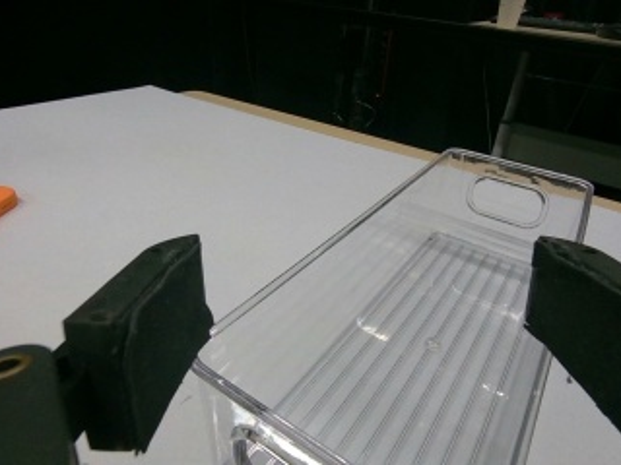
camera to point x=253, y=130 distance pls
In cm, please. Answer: 54.6 cm
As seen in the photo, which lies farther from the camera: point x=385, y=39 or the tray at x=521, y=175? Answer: point x=385, y=39
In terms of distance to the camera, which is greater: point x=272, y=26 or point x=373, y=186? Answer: point x=272, y=26
